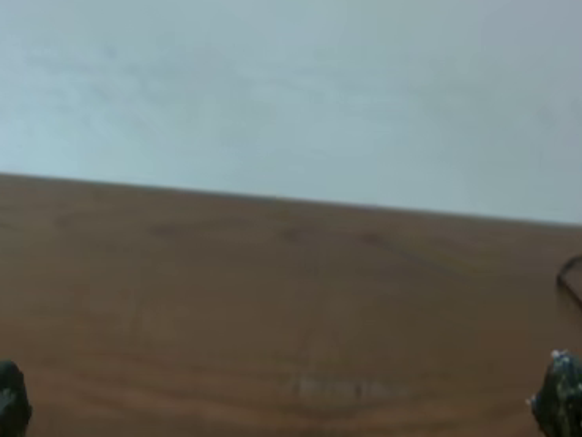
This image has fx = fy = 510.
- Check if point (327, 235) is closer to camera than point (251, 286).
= No.
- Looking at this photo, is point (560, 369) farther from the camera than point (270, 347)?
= No.
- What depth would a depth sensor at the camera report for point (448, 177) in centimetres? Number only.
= 61.9
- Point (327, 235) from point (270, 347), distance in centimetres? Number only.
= 19.1
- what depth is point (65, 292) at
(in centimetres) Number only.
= 42.9
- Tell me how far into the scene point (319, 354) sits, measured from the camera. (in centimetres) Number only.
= 38.9
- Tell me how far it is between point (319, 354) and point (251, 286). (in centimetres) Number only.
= 10.1
